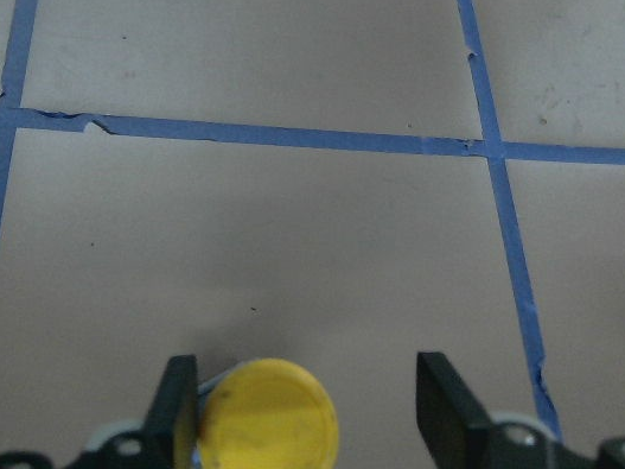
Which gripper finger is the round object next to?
The left finger.
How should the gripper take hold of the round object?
Gently, by its opposite sides.
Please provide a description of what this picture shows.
A round yellow object lies near two dark gripper fingers, above a pale surface marked into sections with strips of blue tape.
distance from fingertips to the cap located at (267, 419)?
Approximately 1.5 cm.
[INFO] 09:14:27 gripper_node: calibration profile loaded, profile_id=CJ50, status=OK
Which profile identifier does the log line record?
The recorded profile identifier is CJ50.
